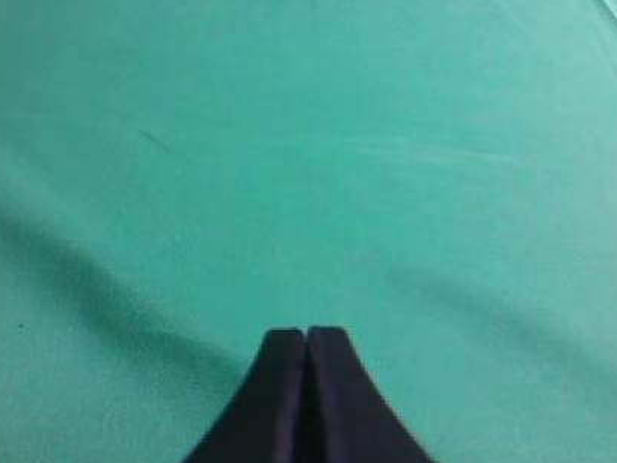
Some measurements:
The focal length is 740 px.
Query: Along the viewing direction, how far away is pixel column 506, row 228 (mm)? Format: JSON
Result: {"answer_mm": 310}
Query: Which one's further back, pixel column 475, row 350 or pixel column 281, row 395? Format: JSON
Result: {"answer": "pixel column 475, row 350"}
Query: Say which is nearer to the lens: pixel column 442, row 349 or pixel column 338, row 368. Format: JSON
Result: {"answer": "pixel column 338, row 368"}
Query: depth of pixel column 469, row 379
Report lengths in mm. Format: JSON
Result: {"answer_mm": 256}
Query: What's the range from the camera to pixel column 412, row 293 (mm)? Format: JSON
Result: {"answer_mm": 280}
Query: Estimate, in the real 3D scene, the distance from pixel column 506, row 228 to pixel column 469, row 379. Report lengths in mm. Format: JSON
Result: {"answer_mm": 80}
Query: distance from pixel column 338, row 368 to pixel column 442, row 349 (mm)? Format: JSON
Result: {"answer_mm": 168}
